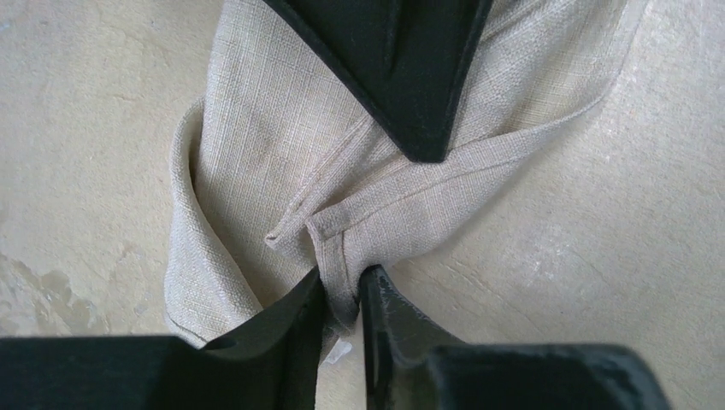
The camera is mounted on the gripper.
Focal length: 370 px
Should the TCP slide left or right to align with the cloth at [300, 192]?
Left
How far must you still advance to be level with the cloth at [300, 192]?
0.021 metres
